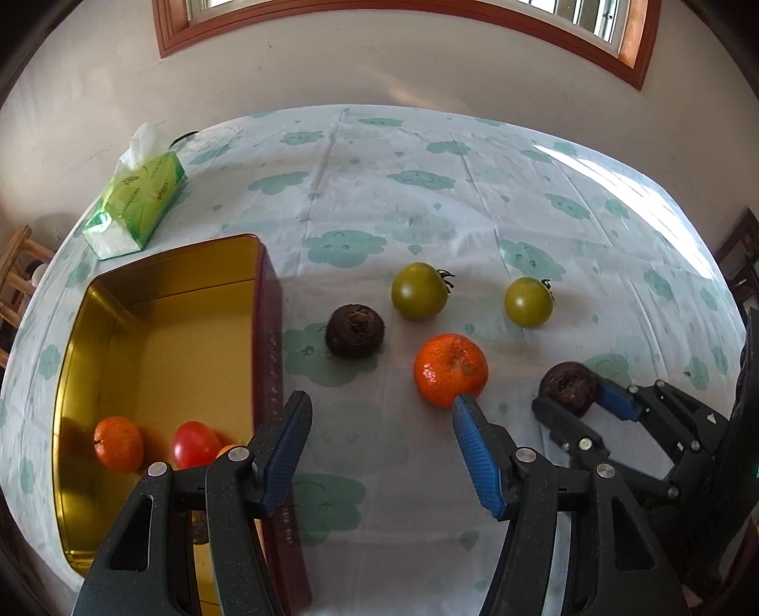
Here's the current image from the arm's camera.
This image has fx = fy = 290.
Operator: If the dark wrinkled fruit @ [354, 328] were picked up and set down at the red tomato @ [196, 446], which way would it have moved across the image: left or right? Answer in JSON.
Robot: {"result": "left"}
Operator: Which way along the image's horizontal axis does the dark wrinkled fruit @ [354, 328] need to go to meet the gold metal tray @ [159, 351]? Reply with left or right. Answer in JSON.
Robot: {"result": "left"}
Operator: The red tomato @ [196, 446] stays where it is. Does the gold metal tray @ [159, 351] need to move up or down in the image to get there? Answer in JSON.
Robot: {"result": "down"}
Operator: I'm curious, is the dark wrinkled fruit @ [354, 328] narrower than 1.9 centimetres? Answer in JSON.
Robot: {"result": false}
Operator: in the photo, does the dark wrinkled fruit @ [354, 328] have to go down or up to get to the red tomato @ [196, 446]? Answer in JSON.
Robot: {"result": "down"}
